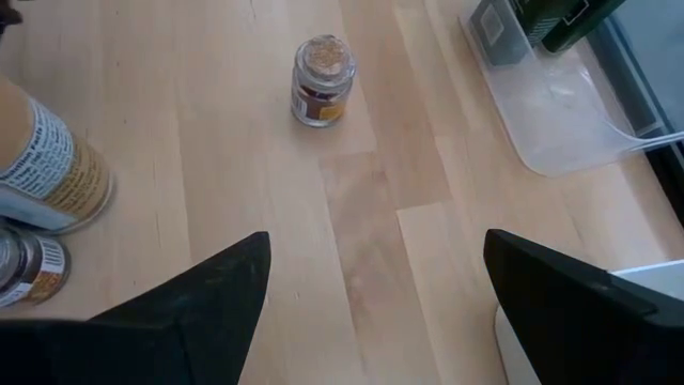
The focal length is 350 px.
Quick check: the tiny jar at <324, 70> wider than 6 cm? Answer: No
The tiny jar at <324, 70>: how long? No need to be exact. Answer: ~6 cm
